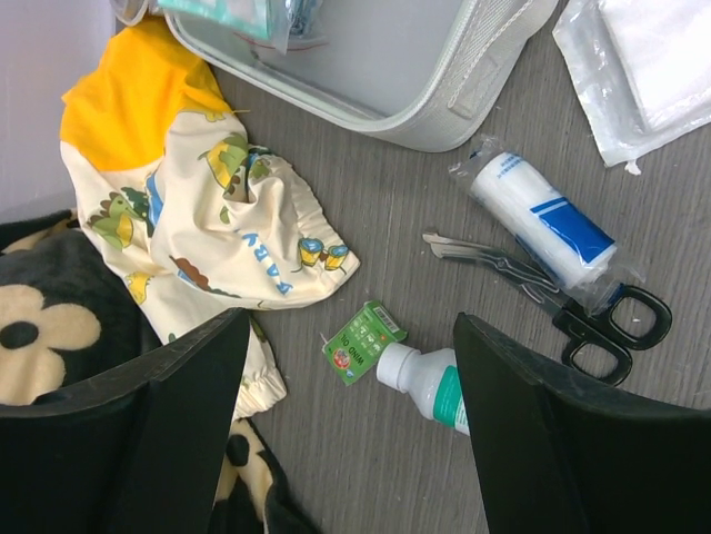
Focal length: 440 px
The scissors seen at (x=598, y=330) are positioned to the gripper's right.
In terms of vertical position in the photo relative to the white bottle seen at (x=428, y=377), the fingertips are further up.
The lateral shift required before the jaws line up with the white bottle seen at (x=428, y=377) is 4.5 cm to the right.
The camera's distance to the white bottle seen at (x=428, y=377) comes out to 26.0 cm.
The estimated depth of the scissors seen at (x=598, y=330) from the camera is 24.2 cm.
